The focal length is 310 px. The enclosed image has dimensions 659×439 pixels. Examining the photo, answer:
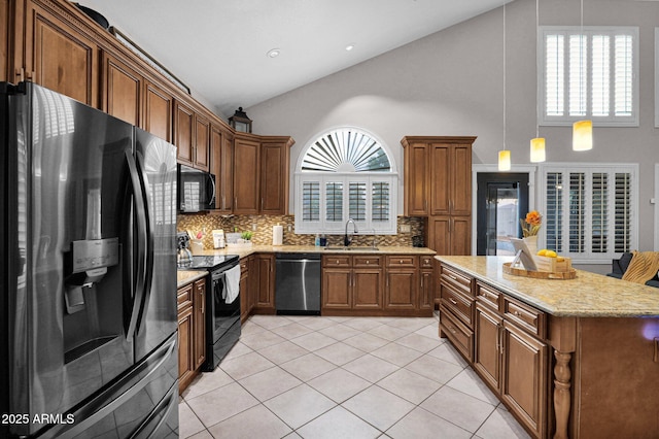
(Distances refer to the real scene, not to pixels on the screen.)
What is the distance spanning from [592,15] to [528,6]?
3.56 feet

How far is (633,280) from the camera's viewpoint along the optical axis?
425 cm

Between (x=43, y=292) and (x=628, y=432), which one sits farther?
(x=628, y=432)

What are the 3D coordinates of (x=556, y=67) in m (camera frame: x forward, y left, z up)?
(5.08, -3.75, 2.51)

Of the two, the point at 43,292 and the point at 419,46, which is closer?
the point at 43,292

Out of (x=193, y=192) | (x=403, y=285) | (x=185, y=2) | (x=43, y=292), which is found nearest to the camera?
(x=43, y=292)

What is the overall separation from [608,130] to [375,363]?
545cm

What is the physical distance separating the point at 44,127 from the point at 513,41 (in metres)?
6.26

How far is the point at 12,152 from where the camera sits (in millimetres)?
907

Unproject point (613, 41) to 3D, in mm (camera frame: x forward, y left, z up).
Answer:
(5090, -4694, 2939)

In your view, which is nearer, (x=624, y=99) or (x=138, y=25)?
(x=138, y=25)

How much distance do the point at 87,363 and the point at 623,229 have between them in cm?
691

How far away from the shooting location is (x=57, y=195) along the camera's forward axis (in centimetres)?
101

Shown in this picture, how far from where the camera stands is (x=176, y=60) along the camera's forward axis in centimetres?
329

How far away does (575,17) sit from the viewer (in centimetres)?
507

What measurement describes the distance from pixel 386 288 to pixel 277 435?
267 cm

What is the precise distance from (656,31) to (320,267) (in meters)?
6.71

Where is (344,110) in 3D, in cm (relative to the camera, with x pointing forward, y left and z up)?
(511, -25, 180)

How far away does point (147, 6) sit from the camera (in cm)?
249

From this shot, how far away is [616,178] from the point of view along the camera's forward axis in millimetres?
5039

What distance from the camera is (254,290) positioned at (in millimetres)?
4367

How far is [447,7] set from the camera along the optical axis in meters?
4.47

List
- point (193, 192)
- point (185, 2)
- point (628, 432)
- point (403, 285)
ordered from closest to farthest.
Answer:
1. point (628, 432)
2. point (185, 2)
3. point (193, 192)
4. point (403, 285)
